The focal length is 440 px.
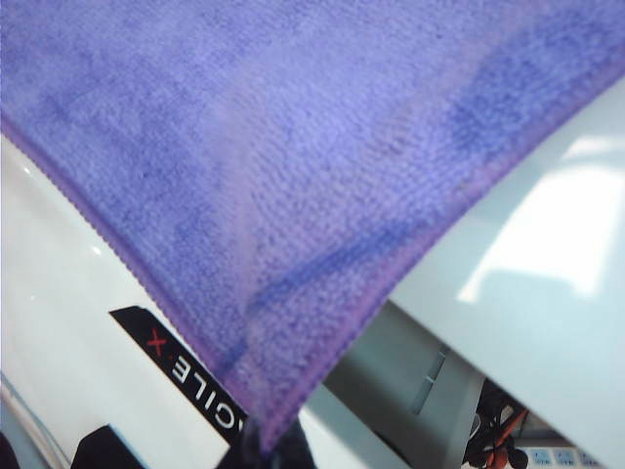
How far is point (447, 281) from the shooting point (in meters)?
0.15

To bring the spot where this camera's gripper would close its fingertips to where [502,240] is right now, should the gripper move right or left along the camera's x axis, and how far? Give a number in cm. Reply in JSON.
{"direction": "right", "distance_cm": 6.7}

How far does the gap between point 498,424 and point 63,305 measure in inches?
32.06

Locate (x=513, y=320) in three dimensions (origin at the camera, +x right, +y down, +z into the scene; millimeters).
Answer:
(63, 28, 144)

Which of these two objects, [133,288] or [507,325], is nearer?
[507,325]

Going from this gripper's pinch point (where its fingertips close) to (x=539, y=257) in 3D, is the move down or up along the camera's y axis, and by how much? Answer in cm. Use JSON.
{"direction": "up", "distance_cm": 3.0}

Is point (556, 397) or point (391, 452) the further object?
point (391, 452)

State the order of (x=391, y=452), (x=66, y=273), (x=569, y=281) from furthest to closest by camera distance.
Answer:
(x=66, y=273)
(x=391, y=452)
(x=569, y=281)

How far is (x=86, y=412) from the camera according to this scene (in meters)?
0.30

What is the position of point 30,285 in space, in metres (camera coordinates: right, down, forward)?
(-0.201, 0.037, 0.312)

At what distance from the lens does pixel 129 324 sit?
258 mm

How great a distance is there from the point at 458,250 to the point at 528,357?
40 millimetres

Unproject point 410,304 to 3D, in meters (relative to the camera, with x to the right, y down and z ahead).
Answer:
(0.034, 0.026, 0.161)

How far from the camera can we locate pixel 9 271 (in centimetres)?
32.6

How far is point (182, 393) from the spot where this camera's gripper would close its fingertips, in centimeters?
17.0

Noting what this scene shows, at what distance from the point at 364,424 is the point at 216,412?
77 millimetres

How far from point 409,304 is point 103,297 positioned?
0.636ft

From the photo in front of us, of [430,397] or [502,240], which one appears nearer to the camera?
[502,240]

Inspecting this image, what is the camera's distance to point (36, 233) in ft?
0.96

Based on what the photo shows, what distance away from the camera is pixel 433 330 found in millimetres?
159

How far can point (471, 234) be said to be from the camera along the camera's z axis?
0.14 metres

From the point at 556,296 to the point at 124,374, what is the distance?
24.2 centimetres

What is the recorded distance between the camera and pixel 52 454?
0.35 metres

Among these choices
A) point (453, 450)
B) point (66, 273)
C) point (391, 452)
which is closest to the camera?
point (391, 452)

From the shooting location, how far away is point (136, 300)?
251 millimetres

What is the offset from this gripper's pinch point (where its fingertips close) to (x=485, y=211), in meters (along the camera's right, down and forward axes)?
(0.062, -0.044, 0.045)
